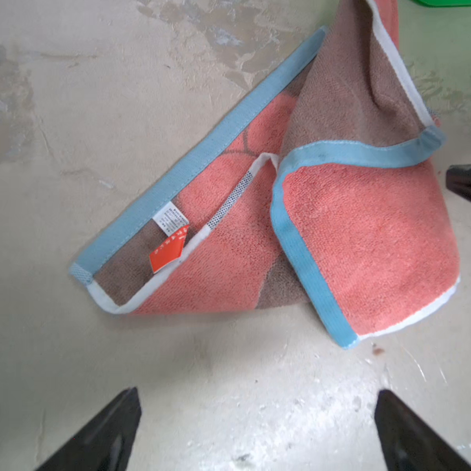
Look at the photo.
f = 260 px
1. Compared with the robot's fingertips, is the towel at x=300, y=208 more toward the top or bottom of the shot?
top
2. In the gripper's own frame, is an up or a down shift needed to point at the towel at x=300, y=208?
up
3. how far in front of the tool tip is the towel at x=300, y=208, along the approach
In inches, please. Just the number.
4
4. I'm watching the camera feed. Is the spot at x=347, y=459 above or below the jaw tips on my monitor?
below
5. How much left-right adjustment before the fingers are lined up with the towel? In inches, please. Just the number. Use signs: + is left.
-1
